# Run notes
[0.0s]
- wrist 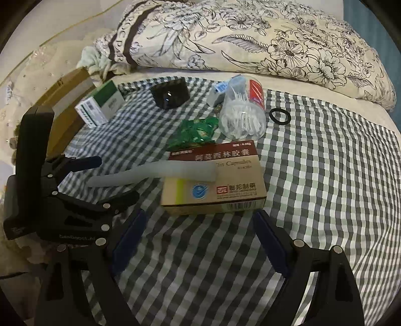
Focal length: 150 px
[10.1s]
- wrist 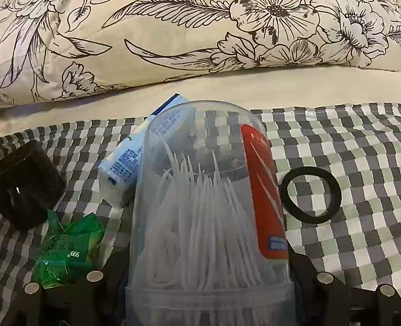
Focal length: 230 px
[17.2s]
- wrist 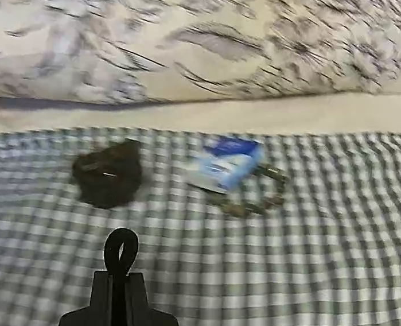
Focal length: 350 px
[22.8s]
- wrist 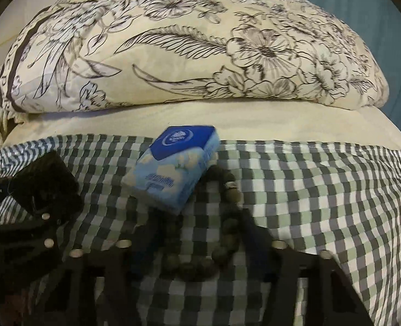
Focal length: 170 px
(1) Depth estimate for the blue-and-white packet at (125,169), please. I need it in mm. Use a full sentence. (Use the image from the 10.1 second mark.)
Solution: The distance from the camera to the blue-and-white packet at (125,169) comes out to 124 millimetres.
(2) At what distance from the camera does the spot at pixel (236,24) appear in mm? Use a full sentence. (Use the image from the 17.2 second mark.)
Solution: Looking through the camera, the spot at pixel (236,24) is about 437 millimetres away.
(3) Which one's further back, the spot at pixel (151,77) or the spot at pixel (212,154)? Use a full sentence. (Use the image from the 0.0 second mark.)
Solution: Comparing how far the spot at pixel (151,77) and the spot at pixel (212,154) are from the camera, the farther is the spot at pixel (151,77).
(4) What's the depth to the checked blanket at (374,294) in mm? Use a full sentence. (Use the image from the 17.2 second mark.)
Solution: The estimated depth of the checked blanket at (374,294) from the camera is 260 millimetres.
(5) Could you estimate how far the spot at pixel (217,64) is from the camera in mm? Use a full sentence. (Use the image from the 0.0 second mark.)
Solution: The spot at pixel (217,64) has a depth from the camera of 327 millimetres.
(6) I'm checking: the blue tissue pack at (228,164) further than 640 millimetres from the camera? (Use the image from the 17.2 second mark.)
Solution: no
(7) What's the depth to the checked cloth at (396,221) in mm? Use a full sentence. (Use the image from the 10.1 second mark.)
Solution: The distance from the camera to the checked cloth at (396,221) is 97 millimetres.
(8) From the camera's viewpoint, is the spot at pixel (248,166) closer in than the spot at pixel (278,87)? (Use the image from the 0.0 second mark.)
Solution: yes
